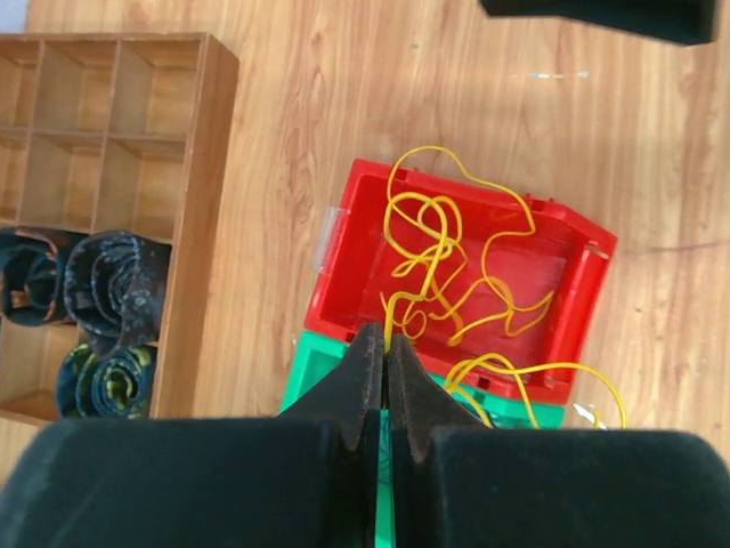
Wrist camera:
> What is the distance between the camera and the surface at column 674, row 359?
33 cm
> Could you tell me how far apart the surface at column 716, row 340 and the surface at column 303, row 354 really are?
29 cm
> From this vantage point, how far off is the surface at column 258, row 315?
43 cm
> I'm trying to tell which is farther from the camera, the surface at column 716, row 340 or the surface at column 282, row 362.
the surface at column 282, row 362
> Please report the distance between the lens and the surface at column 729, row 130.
33 cm
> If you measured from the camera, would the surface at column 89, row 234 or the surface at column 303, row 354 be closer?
the surface at column 303, row 354
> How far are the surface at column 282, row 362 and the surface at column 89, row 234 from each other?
20 cm
